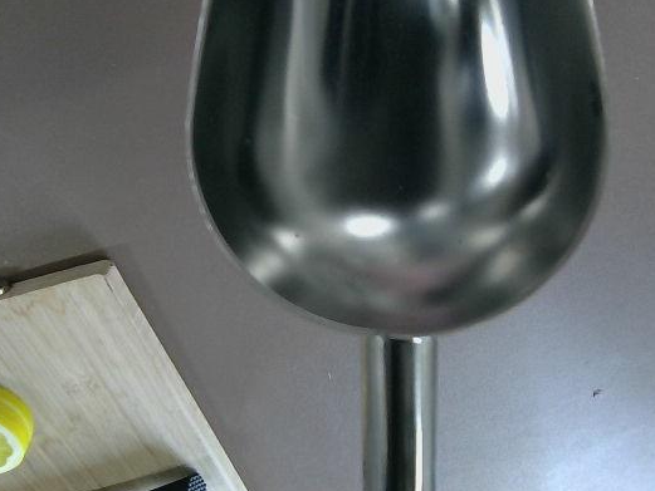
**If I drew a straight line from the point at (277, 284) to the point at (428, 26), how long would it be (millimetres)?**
62

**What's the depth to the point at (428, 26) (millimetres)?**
119

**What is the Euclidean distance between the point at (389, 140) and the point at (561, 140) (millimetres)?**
43

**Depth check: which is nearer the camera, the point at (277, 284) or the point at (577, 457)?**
point at (277, 284)

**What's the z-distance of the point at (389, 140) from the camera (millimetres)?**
121

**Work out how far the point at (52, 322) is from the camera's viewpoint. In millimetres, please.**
336

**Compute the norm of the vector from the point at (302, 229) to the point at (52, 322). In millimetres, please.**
263

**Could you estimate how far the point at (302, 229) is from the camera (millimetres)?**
126

